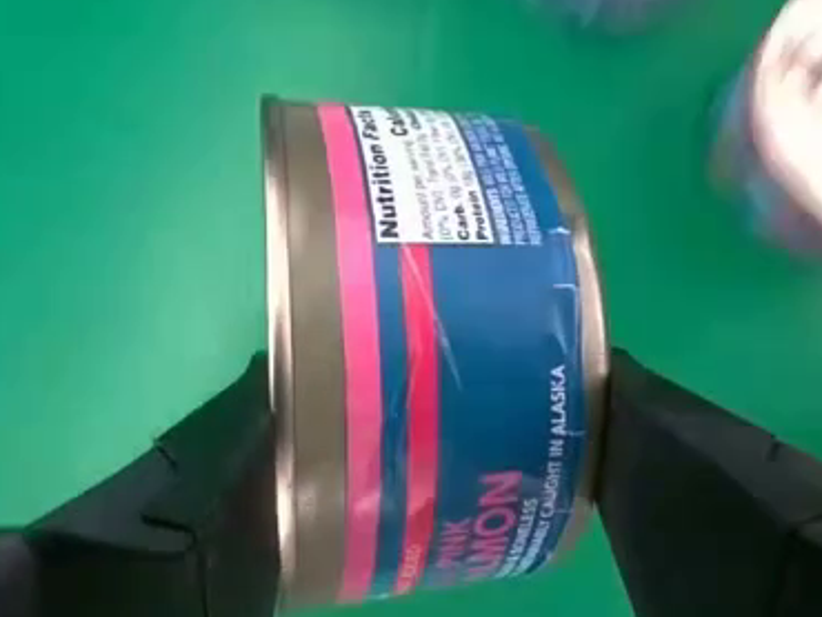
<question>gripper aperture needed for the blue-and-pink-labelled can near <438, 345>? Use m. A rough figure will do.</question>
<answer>Roughly 0.04 m.</answer>
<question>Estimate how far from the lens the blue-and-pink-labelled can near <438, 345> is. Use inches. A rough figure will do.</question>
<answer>Roughly 4 in.</answer>
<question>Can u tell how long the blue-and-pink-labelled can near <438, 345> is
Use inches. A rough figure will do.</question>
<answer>Roughly 3 in.</answer>
